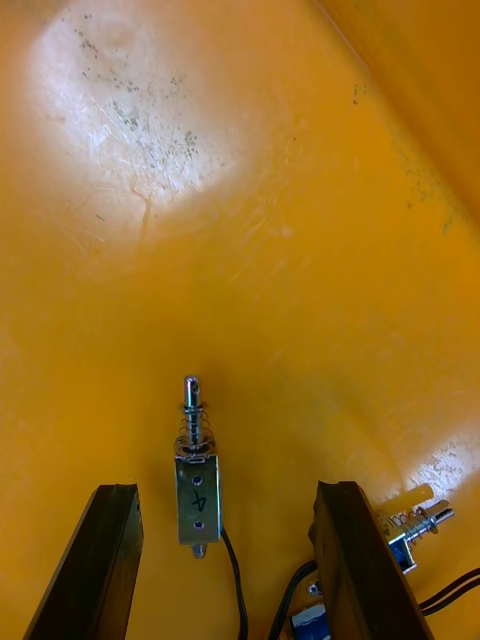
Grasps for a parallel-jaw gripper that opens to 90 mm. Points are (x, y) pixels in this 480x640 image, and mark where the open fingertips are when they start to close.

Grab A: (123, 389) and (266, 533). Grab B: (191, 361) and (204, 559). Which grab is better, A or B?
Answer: A

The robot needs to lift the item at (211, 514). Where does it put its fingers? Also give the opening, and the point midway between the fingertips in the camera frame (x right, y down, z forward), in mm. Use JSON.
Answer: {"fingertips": [[142, 467], [251, 461]], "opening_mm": 37, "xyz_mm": [-11, 52, 133]}

